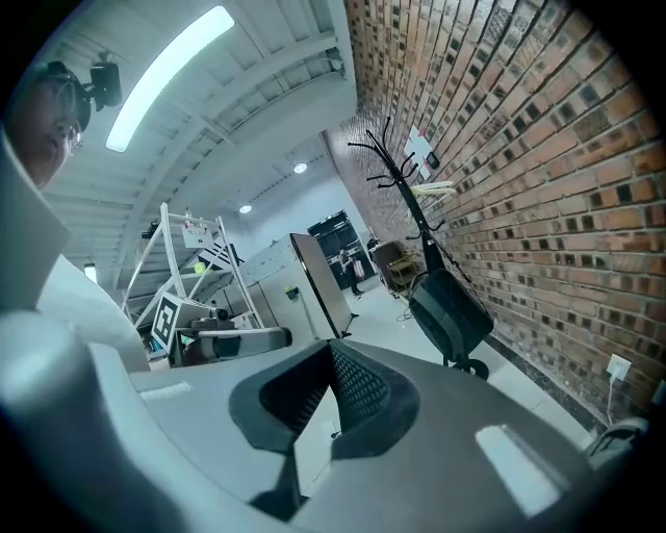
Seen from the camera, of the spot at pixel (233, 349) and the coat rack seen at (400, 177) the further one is the coat rack seen at (400, 177).
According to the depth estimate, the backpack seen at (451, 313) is 596 millimeters from the camera.
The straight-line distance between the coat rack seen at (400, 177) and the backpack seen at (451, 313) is 724 millimeters.
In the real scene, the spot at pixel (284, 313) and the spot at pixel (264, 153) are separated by 2162 millimeters, point to point.
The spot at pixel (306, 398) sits 77 millimeters from the camera.
